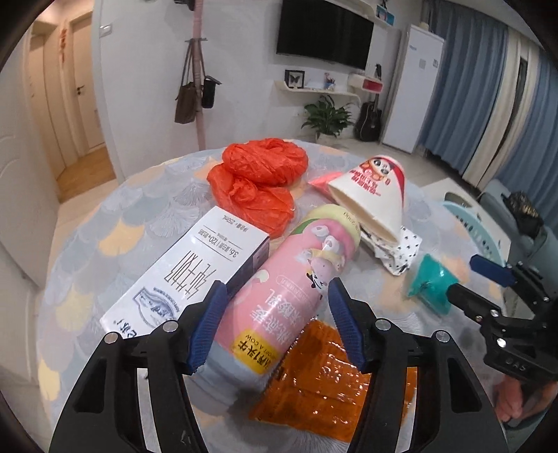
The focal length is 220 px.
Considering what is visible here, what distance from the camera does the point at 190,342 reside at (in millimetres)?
68

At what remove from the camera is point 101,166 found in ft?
5.26

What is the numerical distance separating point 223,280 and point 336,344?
90mm

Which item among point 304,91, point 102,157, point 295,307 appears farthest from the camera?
point 102,157

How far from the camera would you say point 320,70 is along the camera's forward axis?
1.54 meters

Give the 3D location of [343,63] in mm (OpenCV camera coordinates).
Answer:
(613, -1586, 1510)

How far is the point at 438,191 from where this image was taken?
38.56 inches

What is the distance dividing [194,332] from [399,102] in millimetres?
2793

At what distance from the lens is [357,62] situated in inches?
60.70

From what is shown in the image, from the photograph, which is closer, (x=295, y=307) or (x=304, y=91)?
(x=295, y=307)

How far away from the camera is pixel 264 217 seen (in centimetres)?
20.4

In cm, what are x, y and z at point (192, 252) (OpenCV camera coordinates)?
(-6.1, 1.5, 14.2)

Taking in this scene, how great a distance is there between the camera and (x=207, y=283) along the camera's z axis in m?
0.13

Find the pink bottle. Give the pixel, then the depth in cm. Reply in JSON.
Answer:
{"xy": [289, 279], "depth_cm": 12.2}

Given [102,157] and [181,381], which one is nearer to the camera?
[181,381]

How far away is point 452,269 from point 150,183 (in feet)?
1.29

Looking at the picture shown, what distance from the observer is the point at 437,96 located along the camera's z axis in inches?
68.54

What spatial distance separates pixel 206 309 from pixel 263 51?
179.9 centimetres
